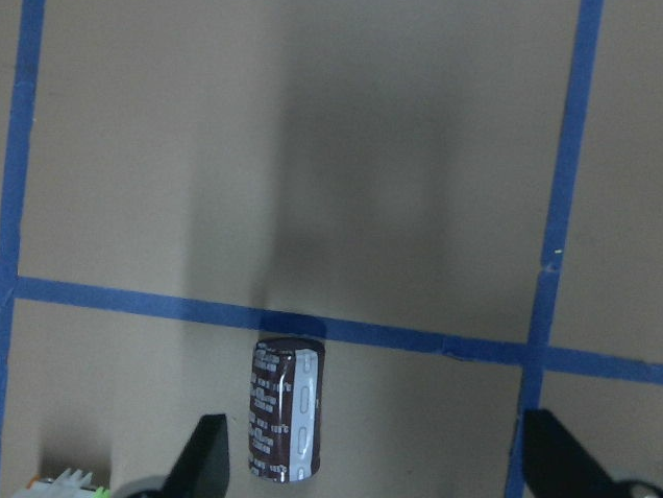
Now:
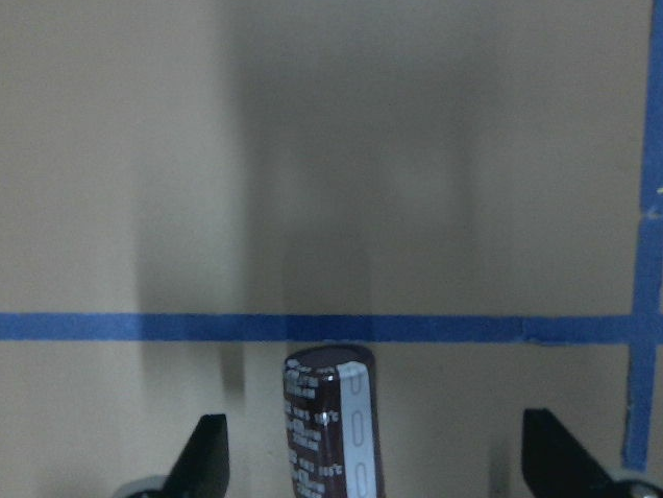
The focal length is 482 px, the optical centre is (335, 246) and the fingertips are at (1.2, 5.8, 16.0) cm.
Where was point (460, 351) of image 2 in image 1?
[392, 354]
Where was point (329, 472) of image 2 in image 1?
[279, 430]
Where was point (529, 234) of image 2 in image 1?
[461, 268]
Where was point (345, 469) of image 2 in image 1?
[291, 430]
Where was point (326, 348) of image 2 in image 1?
[290, 338]
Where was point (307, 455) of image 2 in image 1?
[263, 416]
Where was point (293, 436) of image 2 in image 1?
[254, 401]
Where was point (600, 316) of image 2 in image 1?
[503, 342]
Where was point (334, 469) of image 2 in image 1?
[282, 428]
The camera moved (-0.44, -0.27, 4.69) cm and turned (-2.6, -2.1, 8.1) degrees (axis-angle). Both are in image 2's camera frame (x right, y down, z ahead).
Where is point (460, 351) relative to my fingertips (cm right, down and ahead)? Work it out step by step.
Same point in image 1: (392, 354)
Lens distortion: small
Without the rotation = (392, 354) rotated by (2.6, 2.1, -8.1) degrees = (422, 322)
Parallax in x = 422 - 460 = -38 px
Pixels from centre = 422 - 335 = 87 px
Depth = (focal length * move right - pixels from centre * move ahead) / parallax = (482 * (-0.44) - 87 * 4.69) / (-38) = (-212.08 - 408.03) / (-38) = -620.11 / (-38) = 16.3 cm
Right of the camera = (x - centre x) * depth / focal length = (460 - 335) * 16.3 / 482 = 4.2 cm
Down from the camera = (y - centre y) * depth / focal length = (351 - 246) * 16.3 / 482 = 3.6 cm
From the fingertips = (right, down, depth) - fingertips = (4.2, 3.6, 16.3) - (1.2, 5.8, 16.0) = (3.0, -2.2, 0.3) cm
Is that point where the fingertips would close? no
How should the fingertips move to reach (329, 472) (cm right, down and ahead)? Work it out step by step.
Same point in image 1: (279, 430)
Lens distortion: small
Without the rotation = (279, 430) rotated by (2.6, 2.1, -8.1) degrees = (322, 410)
Parallax in y = 410 - 472 = -62 px
Pixels from centre = 410 - 246 = 164 px
Depth = (focal length * move down - pixels from centre * move ahead) / parallax = (482 * (-0.27) - 164 * 4.69) / (-62) = (-130.14 - 769.16) / (-62) = -899.3 / (-62) = 14.5 cm
Right of the camera = (x - centre x) * depth / focal length = (329 - 335) * 14.5 / 482 = -0.2 cm
Down from the camera = (y - centre y) * depth / focal length = (472 - 246) * 14.5 / 482 = 6.8 cm
From the fingertips = (right, down, depth) - fingertips = (-0.2, 6.8, 14.5) - (1.2, 5.8, 16.0) = (-1.4, 1.0, -1.5) cm
Is that point where the fingertips would close? yes
